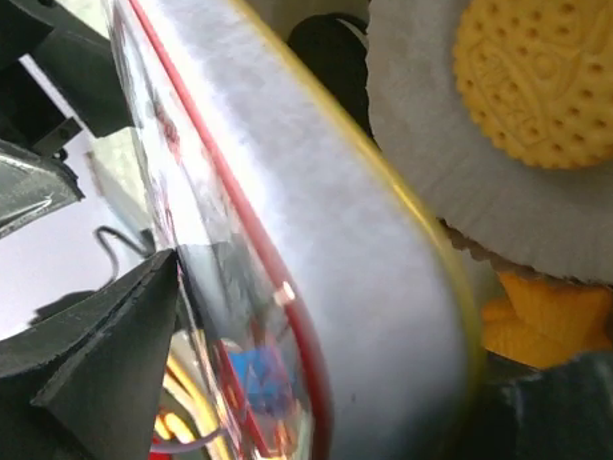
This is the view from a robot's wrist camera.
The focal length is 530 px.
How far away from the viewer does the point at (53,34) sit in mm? Roughly 211 mm.
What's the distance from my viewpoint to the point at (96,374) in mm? Roughly 82 mm.
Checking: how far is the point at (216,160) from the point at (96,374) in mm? Roughly 39 mm.
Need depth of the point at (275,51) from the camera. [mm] Roughly 93 mm.
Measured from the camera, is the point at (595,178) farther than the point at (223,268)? Yes.
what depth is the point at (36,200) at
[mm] Roughly 175 mm.
